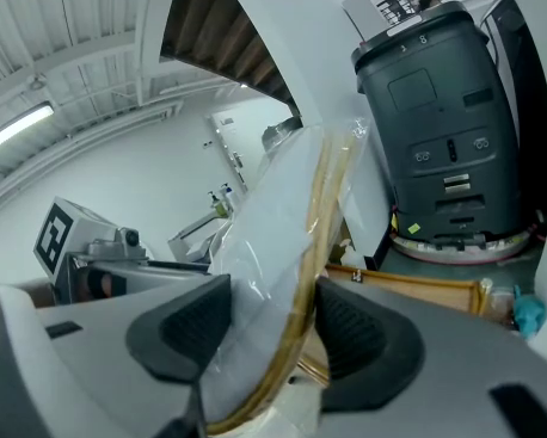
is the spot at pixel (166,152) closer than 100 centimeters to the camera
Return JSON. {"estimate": false}
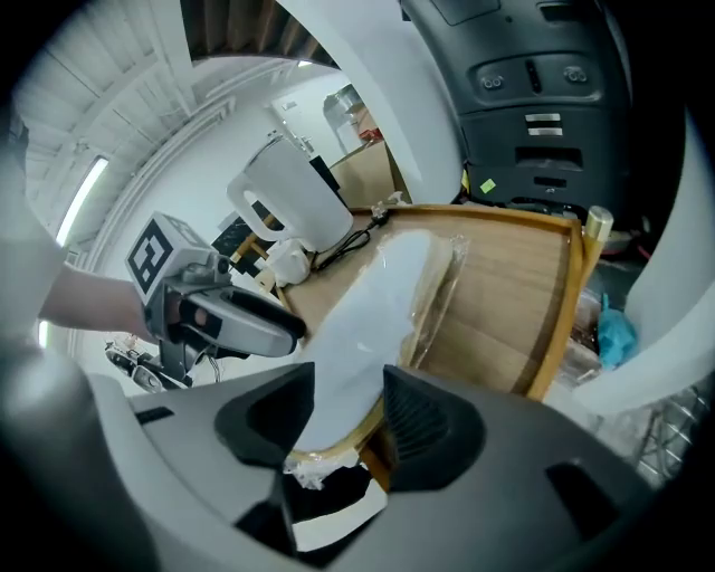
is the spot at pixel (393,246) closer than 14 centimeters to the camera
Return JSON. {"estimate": false}
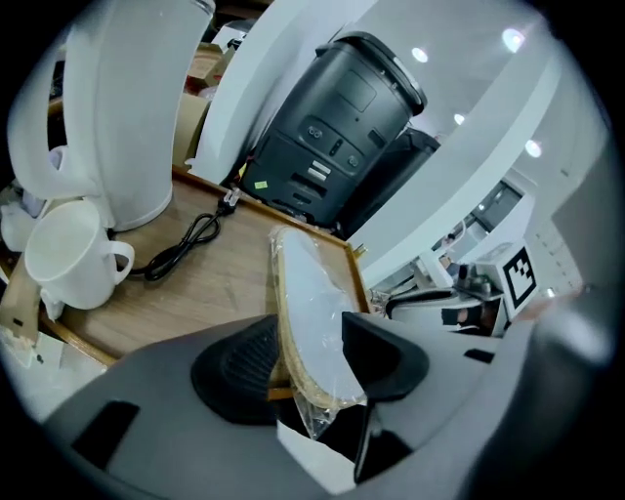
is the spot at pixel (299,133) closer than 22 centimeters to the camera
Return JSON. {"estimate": false}
